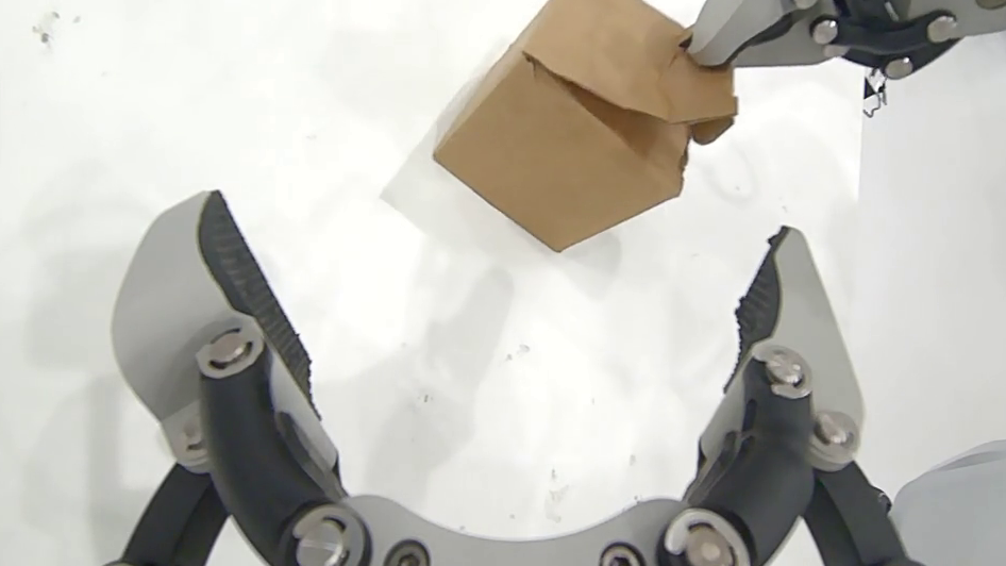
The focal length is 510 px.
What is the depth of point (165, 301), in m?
0.074
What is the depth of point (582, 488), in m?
0.221
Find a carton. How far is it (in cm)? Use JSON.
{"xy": [573, 138], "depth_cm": 19.5}
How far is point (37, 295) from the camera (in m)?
0.149
